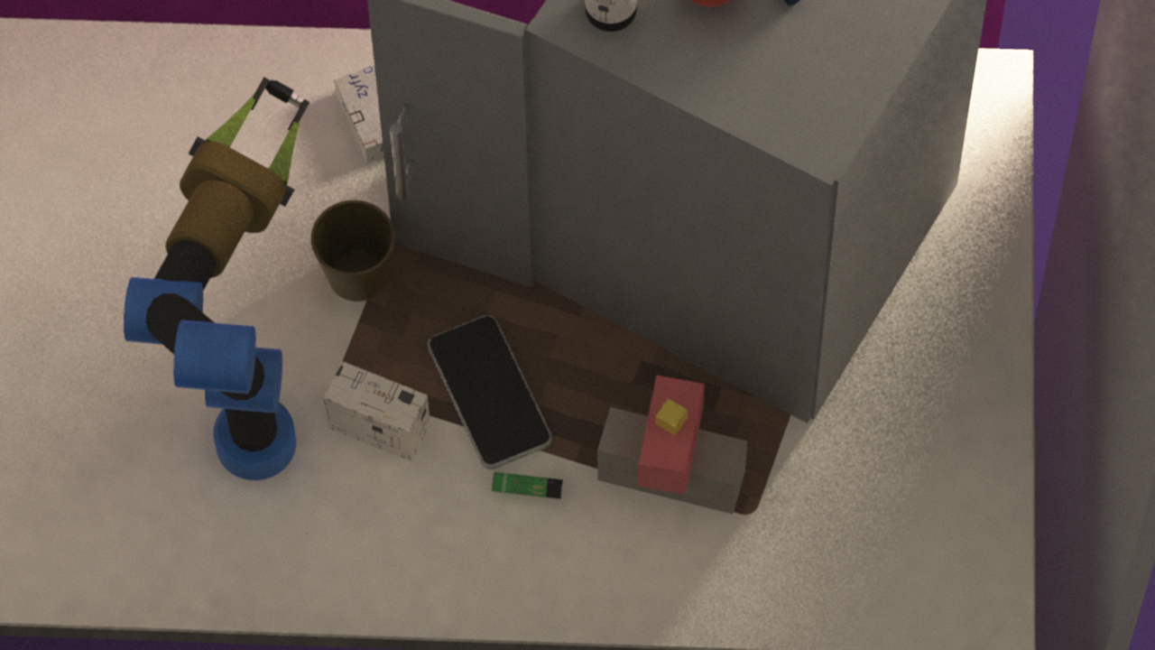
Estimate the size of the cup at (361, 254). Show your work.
Actual span ≈ 9.2 cm
Edges: (335, 203), (379, 290)
Span in pixels = sqrt((379 - 335)^2 + (290 - 203)^2) = 97 px
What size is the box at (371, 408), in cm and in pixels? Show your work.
Actual span ≈ 10.0 cm
Edges: (327, 391), (426, 430)
Span in pixels = sqrt((426 - 327)^2 + (430 - 391)^2) = 106 px
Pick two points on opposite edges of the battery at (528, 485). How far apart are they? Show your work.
Actual span ≈ 6.5 cm
Edges: (492, 481), (562, 489)
Span in pixels = sqrt((562 - 492)^2 + (489 - 481)^2) = 70 px
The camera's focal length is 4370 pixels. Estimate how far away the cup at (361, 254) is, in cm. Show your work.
Depth = focal length * actual span / span in pixels = 4370 * 9.2 / 97 = 414.5 cm
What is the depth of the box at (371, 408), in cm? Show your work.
Depth = focal length * actual span / span in pixels = 4370 * 10.0 / 106 = 412.3 cm
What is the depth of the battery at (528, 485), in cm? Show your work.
Depth = focal length * actual span / span in pixels = 4370 * 6.5 / 70 = 405.8 cm
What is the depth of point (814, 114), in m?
3.678
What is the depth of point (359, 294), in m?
4.136
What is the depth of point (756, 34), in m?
3.711
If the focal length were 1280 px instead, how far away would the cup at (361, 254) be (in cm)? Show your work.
Depth = focal length * actual span / span in pixels = 1280 * 9.2 / 97 = 121.4 cm
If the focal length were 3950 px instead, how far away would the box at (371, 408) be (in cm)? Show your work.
Depth = focal length * actual span / span in pixels = 3950 * 10.0 / 106 = 372.6 cm
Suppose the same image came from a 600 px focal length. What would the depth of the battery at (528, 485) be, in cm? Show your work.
Depth = focal length * actual span / span in pixels = 600 * 6.5 / 70 = 55.7 cm
